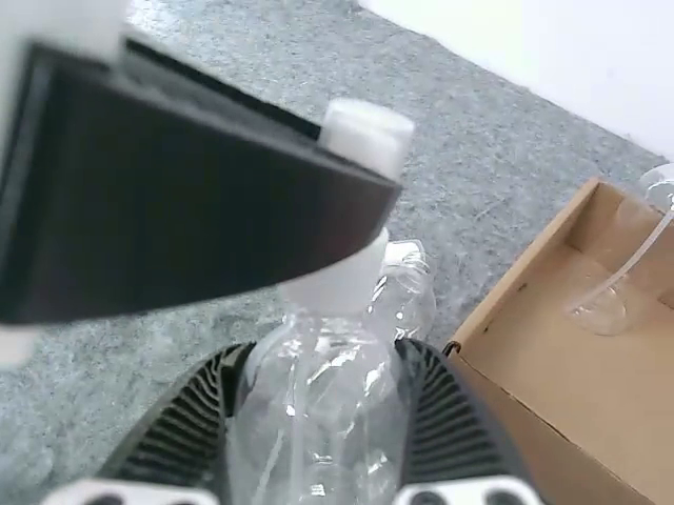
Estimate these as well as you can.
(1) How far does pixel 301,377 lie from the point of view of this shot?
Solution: 114 mm.
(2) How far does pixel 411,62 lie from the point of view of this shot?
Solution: 452 mm.
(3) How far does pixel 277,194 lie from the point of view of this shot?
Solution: 61 mm.
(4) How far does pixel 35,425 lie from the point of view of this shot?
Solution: 203 mm.
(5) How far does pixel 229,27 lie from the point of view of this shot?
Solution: 450 mm.
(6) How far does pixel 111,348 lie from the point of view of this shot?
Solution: 230 mm.
